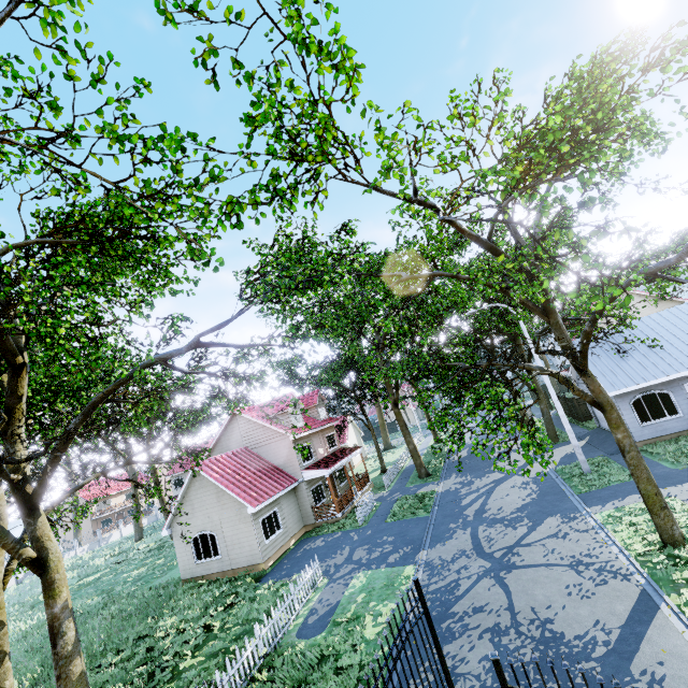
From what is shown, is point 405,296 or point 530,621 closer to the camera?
point 530,621

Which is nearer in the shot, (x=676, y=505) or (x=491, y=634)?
(x=491, y=634)

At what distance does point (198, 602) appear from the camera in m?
16.7

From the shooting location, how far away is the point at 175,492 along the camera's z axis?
50438 millimetres

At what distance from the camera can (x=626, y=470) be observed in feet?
54.3

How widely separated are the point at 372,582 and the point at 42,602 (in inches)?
1233

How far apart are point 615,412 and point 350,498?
19129 mm

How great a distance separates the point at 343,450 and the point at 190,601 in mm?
15124

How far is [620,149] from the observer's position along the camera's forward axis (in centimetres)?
841

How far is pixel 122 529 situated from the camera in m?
52.6

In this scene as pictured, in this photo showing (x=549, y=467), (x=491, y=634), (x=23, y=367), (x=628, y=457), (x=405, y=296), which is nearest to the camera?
(x=491, y=634)

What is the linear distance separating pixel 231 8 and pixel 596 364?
23706 mm

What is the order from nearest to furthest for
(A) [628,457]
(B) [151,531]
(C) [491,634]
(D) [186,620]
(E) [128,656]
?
(C) [491,634], (A) [628,457], (E) [128,656], (D) [186,620], (B) [151,531]

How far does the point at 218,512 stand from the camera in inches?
796

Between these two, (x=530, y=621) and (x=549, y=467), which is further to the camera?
(x=549, y=467)

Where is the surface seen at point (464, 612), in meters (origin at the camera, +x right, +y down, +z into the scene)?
(3.71, 8.22, 10.55)

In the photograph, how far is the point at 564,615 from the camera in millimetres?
9133

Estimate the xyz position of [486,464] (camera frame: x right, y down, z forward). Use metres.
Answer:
(10.72, 9.10, 25.89)

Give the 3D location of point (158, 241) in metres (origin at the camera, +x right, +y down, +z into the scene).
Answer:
(-5.98, -3.31, 11.09)

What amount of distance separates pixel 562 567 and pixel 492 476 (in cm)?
1188

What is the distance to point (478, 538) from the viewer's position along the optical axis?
14.9 meters

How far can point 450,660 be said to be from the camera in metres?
8.90

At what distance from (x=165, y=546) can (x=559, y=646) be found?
3635cm
